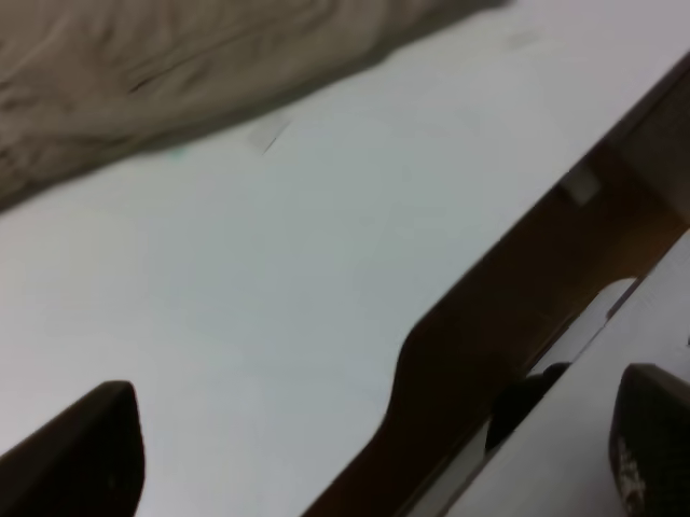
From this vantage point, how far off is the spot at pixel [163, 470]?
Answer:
11.7 in
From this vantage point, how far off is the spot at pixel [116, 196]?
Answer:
13.5 in
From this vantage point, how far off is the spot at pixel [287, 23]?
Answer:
14.8 in
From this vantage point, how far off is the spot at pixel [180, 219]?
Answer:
13.3 in
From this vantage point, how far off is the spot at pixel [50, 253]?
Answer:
13.0 in
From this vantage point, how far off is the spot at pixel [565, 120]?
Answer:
15.3 in
